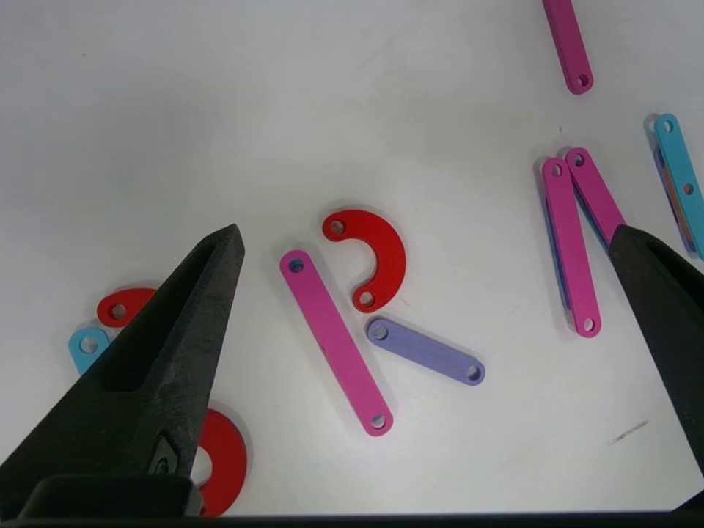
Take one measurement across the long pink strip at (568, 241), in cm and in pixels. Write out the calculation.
Actual span ≈ 13.1 cm
Opposite edges: (551, 158), (589, 337)
Apparent span = √((589 − 551)² + (337 − 158)²) = 183 px
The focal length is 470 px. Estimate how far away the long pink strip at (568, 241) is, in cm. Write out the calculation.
Depth = focal length × actual span ÷ apparent span = 470 × 13.1 ÷ 183 = 33.6 cm
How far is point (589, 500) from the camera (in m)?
0.346
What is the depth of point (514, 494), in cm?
33.3
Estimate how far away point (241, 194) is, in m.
0.297
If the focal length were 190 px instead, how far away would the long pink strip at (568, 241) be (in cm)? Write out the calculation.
Depth = focal length × actual span ÷ apparent span = 190 × 13.1 ÷ 183 = 13.6 cm
